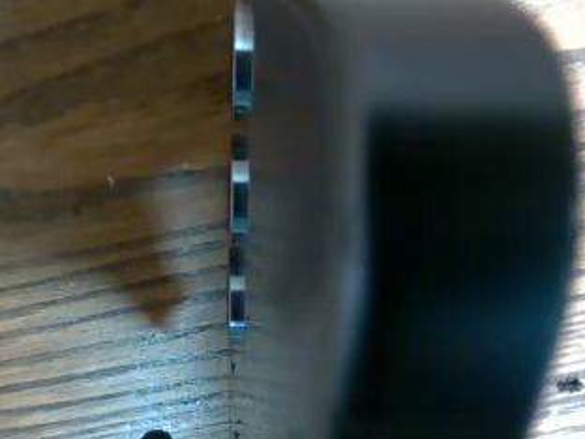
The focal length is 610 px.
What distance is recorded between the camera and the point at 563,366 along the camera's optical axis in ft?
0.418

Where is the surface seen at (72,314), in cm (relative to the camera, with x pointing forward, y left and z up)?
(10.5, 3.9, -1.7)

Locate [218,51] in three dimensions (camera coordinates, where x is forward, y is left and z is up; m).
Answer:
(0.092, 0.011, 0.025)

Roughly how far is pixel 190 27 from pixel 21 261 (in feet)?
0.157

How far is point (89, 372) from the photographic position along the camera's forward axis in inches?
4.34

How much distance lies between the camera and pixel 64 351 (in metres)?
0.108

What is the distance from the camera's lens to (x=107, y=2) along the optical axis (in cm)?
8.7

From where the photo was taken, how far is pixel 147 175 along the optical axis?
9.8 cm

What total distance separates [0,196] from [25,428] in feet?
0.159

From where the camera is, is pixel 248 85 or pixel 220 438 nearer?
pixel 248 85

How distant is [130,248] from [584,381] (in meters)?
0.096

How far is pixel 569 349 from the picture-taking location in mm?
126

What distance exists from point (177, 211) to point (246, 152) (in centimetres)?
1.5

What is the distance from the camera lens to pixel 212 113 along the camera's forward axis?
0.095 m

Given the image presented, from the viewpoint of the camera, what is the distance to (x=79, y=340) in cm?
10.8

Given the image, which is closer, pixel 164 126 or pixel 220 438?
pixel 164 126

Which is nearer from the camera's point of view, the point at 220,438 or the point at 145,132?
the point at 145,132

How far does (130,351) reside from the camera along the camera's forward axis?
0.361 feet

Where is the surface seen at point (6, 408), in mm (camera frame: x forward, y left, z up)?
(111, 55, -36)

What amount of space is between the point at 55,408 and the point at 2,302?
2.5 cm
